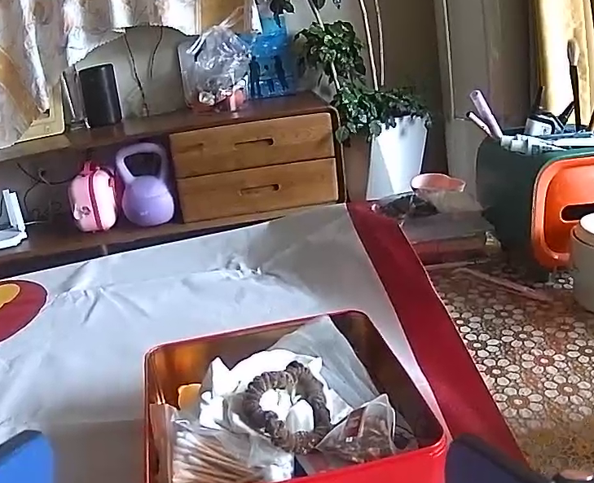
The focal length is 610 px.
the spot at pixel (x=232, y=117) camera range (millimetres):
1757
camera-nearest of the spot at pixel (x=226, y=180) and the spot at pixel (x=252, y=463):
spot at pixel (x=252, y=463)
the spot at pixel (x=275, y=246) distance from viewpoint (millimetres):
732
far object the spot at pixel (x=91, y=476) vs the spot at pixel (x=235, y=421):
spot at pixel (x=91, y=476)
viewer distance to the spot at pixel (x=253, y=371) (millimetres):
379
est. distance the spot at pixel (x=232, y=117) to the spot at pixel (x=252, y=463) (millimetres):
1526
